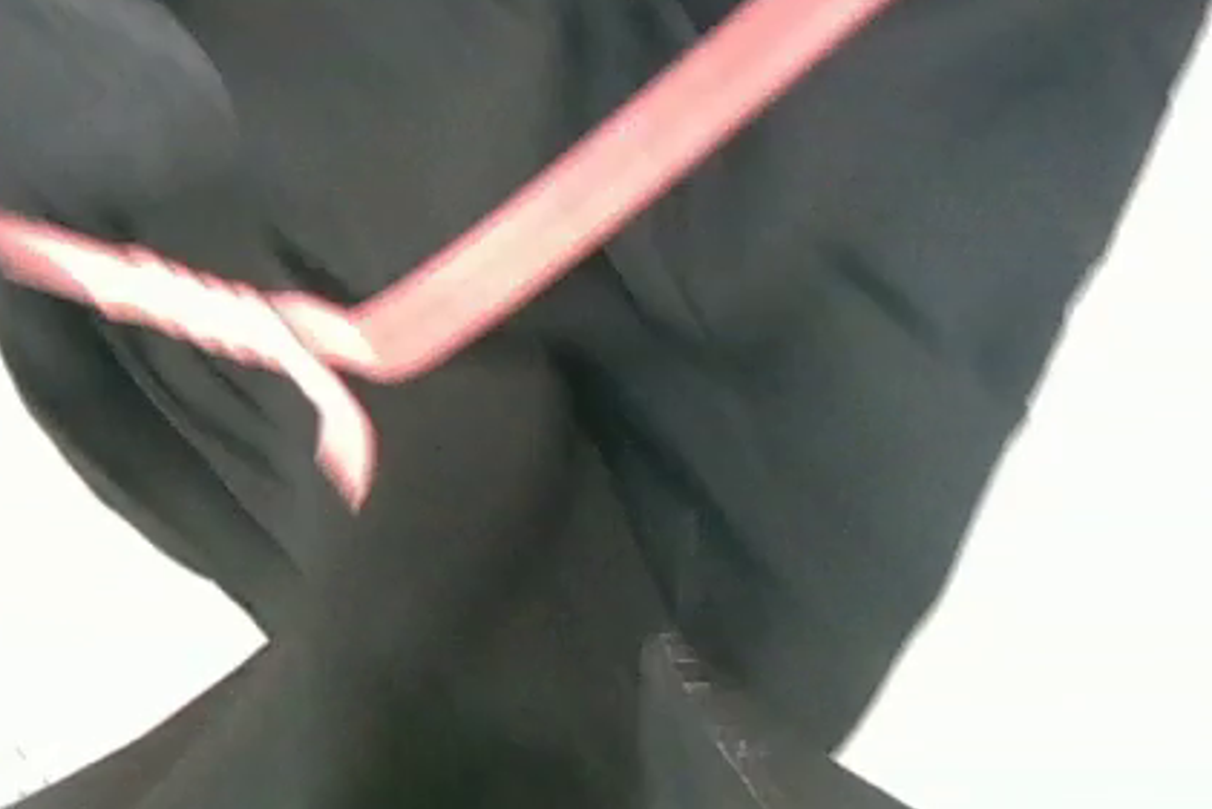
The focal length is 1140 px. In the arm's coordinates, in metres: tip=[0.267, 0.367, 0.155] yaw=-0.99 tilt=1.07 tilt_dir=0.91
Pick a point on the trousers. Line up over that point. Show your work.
Trousers: at (888, 306)
Spot straight below the gripper: (776, 652)
Offset right in the picture: about 0.033 m
Offset up in the picture: about 0.067 m
Picture right, in the arm's axes = (cos(yaw), sin(yaw)) = (cos(-0.99), sin(-0.99)) = (0.549, -0.836)
Picture up, in the arm's axes = (-sin(yaw), cos(yaw)) = (0.836, 0.549)
Move = offset right * picture right + offset up * picture up = 0.033 * (0.549, -0.836) + 0.067 * (0.836, 0.549) = (0.074, 0.009) m
New position = tip + move = (0.267, 0.367) + (0.074, 0.009) = (0.341, 0.376) m
Distance to move = sqrt(0.074^2 + 0.009^2) = 0.075 m
Lined up to begin with (within 0.02 m)? 0.075 >= 0.02, so no
